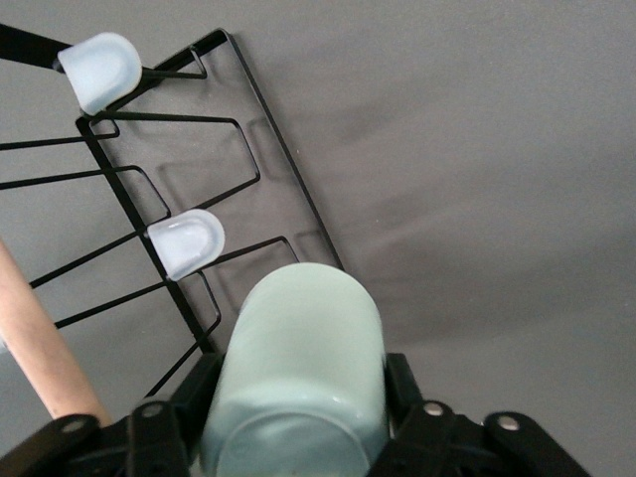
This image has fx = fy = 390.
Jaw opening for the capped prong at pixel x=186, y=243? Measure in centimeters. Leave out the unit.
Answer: 2.5
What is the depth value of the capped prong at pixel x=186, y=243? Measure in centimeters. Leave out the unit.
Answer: 13.1
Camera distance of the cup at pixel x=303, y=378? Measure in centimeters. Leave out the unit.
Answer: 12.1
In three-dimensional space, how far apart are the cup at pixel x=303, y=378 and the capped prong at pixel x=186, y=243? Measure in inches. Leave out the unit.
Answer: 2.3
